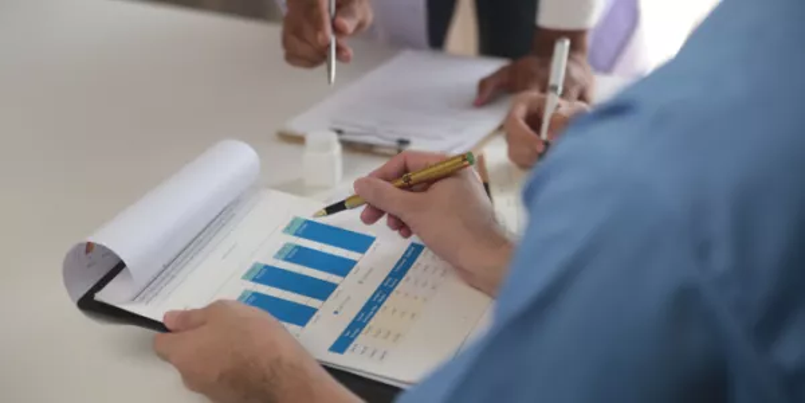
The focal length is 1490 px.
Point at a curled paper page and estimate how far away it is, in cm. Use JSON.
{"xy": [161, 223], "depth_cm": 119.8}
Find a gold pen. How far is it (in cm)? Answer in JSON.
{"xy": [408, 182], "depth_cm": 124.5}
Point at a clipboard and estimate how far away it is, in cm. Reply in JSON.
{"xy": [407, 106], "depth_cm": 151.4}
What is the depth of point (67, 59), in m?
1.643
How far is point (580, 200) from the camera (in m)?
0.795
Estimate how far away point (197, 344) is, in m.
1.092
